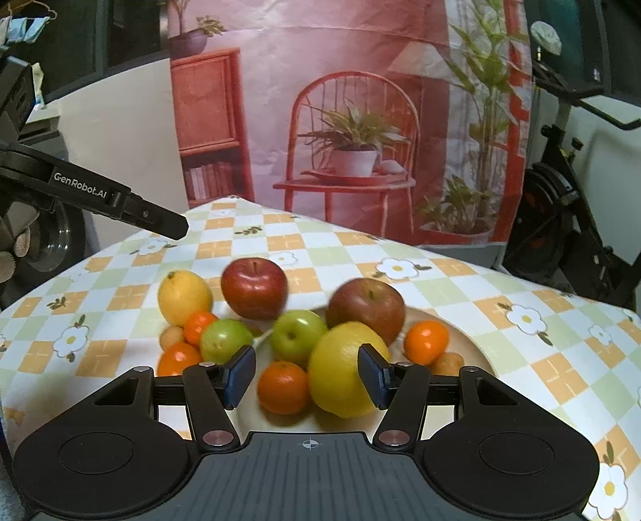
Question: Along the camera's left-right direction, which way would the lemon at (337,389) have to move to get farther from the green apple at (223,337): right or left?
Answer: Right

Question: Would light from a torch held at the green apple at (223,337) have to travel left or right across the picture to reach the lemon?
Answer: Right

Question: If a depth map placed the red apple at (254,290) at the distance where the lemon really is, would the mapped distance for the red apple at (254,290) be too high or too low?
Answer: Too low

Question: Would the lens need a shorter focus distance for the red apple at (254,290) than for the lemon?
Answer: No

